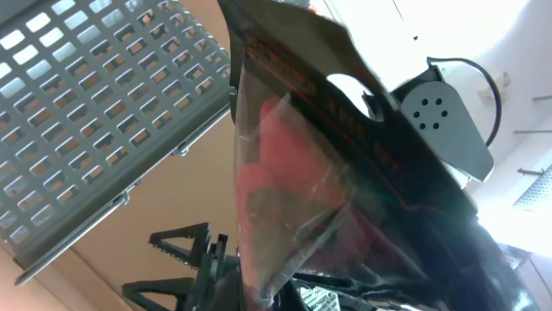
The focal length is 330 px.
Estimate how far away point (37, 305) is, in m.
0.740
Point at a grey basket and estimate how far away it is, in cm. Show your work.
Pixel: (86, 90)
Edge pixels: (20, 14), (134, 183)
Apparent span = √((134 - 20)² + (183 - 14)²) = 204 px
True span ≈ 24.0 cm
Distance from the camera = focal length · true span / apparent span = 330 · 24.0 / 204 = 38.8 cm
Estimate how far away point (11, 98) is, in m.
0.384
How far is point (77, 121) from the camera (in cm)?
39.9
